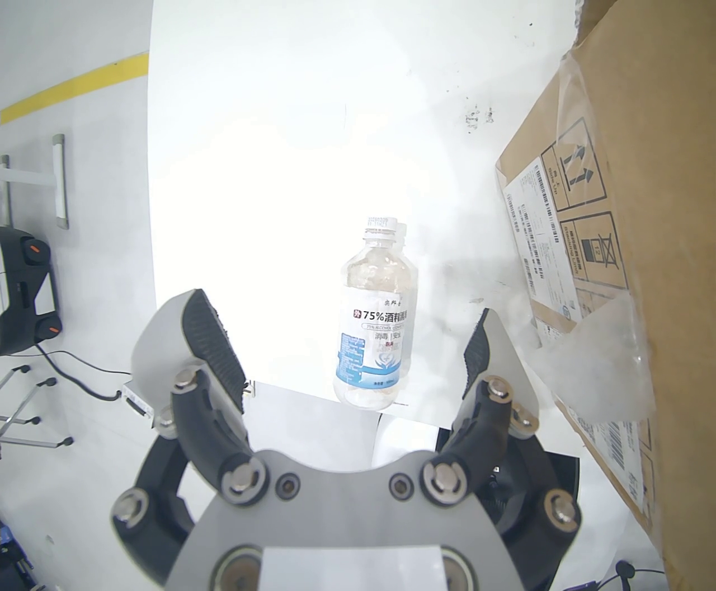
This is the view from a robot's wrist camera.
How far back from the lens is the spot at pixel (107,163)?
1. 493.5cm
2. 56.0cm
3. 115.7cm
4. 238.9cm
3.
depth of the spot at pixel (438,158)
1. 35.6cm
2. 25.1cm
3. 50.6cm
2.
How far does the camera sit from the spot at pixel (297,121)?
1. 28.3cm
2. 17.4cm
1.
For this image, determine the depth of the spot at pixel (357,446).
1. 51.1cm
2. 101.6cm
2.
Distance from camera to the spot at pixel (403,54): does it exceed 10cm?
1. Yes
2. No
1.
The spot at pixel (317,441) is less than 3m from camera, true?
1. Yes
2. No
1.
